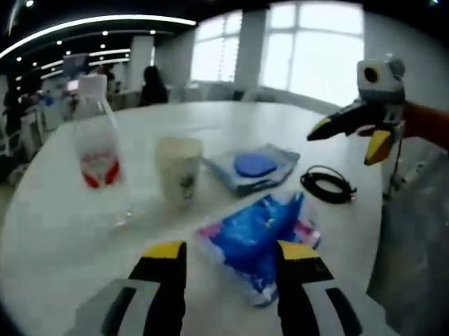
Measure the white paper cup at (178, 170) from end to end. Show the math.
True size ~ 9.4 cm
Edge pixels: (178, 138), (178, 206)
Size in the image = 206 - 138 = 68 px
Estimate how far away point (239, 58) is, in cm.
285.1
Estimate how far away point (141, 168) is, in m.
0.305
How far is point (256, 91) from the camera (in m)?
1.555
